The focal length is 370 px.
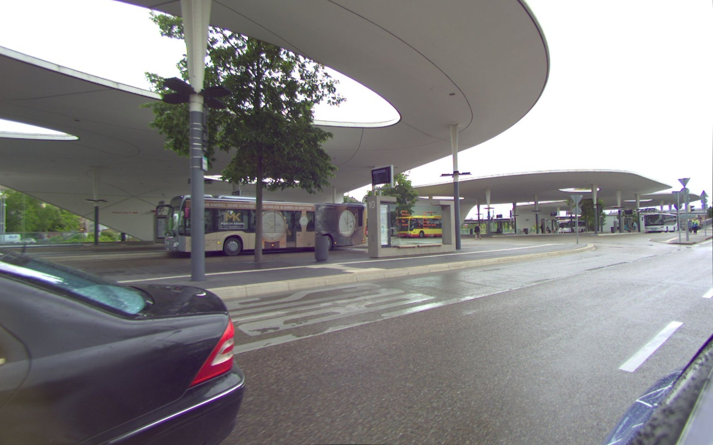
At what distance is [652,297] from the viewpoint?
7442mm

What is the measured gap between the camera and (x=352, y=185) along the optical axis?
48.1m

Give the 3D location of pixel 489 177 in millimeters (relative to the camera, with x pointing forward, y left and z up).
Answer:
(47743, -17829, 5058)

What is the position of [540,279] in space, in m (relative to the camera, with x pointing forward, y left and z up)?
(9.65, -4.95, -1.55)

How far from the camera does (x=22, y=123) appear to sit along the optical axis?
68.6 feet

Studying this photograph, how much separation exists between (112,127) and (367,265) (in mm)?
17736

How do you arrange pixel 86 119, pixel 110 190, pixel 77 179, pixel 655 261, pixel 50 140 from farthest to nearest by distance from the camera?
pixel 110 190 → pixel 77 179 → pixel 50 140 → pixel 86 119 → pixel 655 261

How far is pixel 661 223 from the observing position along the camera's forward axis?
5965 centimetres

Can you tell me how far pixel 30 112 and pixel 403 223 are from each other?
1876 cm

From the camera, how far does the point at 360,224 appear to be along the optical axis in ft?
80.7

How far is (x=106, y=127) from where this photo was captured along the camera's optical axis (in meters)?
20.5

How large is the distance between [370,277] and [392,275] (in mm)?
816

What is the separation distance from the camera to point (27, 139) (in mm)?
24296

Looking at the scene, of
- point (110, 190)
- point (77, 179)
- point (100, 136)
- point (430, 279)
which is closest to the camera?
point (430, 279)

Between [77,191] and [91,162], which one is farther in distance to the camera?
[77,191]

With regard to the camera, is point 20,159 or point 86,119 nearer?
point 86,119

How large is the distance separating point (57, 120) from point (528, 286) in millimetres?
22994

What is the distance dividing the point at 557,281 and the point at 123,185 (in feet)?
145

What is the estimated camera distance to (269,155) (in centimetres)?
1287

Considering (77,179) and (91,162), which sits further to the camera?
(77,179)

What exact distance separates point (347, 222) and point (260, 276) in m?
14.9

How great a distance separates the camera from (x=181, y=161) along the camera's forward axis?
29.8 meters

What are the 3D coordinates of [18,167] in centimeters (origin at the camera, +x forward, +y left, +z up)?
(3083, 2784, 407)
